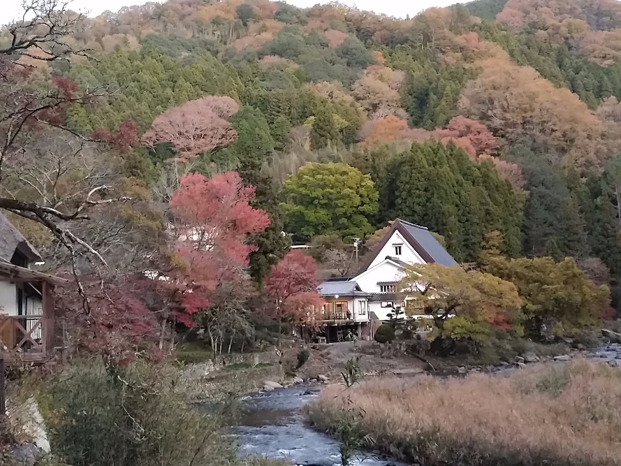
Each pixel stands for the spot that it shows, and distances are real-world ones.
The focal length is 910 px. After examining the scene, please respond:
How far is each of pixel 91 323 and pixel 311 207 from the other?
33875 mm

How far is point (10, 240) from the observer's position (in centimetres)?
2069

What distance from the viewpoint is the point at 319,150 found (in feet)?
172

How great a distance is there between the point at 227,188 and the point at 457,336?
974 cm

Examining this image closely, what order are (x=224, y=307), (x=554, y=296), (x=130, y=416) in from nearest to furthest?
(x=130, y=416) < (x=224, y=307) < (x=554, y=296)

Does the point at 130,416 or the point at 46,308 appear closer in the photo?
the point at 130,416

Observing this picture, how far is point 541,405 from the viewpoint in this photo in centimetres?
1991

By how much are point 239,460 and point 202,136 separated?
3655cm

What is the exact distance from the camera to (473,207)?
151 ft

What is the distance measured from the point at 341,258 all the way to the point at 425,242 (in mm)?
3859

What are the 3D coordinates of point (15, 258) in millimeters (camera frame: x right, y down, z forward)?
(-6727, 570, 20861)

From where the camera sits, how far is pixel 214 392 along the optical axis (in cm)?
1077

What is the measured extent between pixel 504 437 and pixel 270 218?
19.6m

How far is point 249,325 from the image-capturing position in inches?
1249

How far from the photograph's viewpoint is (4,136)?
1106 cm

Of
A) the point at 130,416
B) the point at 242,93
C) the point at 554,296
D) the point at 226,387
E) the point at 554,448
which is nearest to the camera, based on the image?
the point at 130,416

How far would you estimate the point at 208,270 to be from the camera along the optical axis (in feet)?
90.2

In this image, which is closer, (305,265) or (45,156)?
(45,156)

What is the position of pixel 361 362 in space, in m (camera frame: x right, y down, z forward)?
(1.71, 4.31, 30.81)

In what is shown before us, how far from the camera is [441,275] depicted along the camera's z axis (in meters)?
33.0

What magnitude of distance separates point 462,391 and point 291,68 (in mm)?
44828

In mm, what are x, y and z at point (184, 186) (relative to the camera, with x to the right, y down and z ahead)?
(-4344, -1607, 31302)

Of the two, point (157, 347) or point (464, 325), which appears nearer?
point (157, 347)
